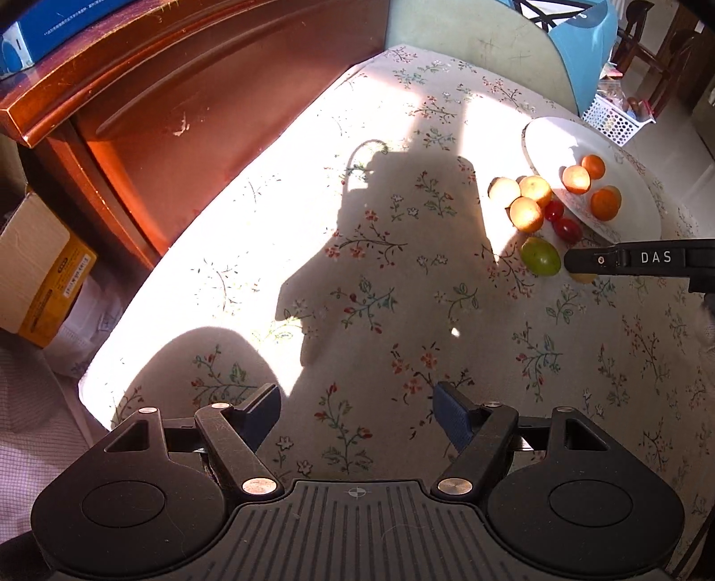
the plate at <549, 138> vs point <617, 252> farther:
The plate at <549, 138>.
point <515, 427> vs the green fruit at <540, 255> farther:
The green fruit at <540, 255>.
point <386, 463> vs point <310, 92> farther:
Point <310, 92>.
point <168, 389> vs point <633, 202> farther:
Point <633, 202>.
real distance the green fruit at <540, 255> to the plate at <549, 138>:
7.9 inches.
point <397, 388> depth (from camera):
7.9 inches.
